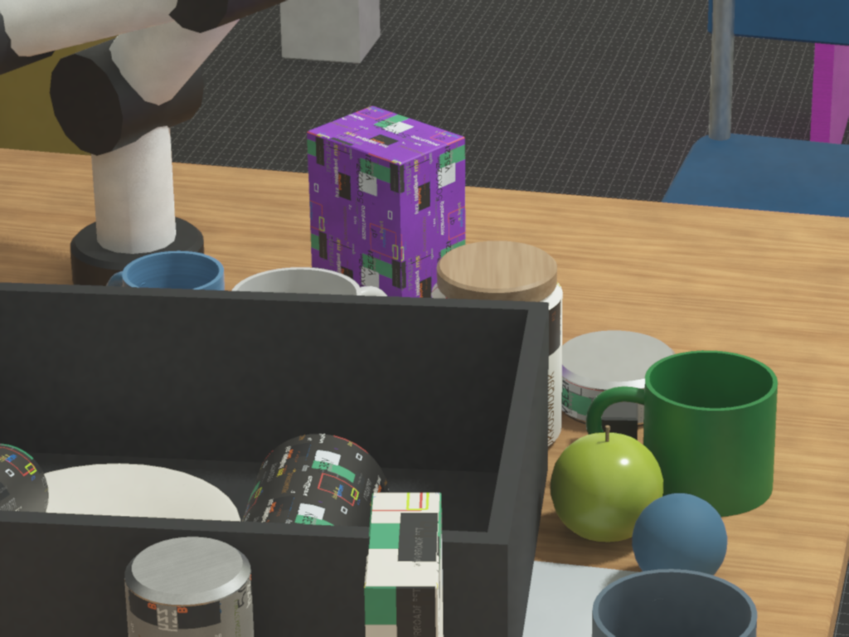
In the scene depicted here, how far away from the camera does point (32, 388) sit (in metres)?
1.79

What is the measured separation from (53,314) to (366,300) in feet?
0.66

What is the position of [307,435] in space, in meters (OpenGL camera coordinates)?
(-0.070, -0.070, -1.658)

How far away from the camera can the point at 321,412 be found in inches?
69.90

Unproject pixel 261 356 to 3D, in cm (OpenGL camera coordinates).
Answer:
(-10.4, -2.4, -176.3)

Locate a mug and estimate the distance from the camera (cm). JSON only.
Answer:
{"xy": [706, 439], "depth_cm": 170.7}

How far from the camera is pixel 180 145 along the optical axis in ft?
15.78

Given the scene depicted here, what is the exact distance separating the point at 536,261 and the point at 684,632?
0.37 meters

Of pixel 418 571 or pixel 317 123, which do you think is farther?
pixel 317 123

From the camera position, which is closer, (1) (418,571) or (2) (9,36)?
(1) (418,571)

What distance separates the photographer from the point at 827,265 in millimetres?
2066

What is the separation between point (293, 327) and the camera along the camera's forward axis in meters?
1.75

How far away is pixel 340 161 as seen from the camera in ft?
6.13

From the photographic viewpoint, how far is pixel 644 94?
16.391 feet

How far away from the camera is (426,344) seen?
1.75 meters

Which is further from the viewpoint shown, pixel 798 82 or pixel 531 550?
pixel 798 82

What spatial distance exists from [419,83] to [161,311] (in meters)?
3.34

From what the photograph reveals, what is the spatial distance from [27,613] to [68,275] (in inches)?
22.91
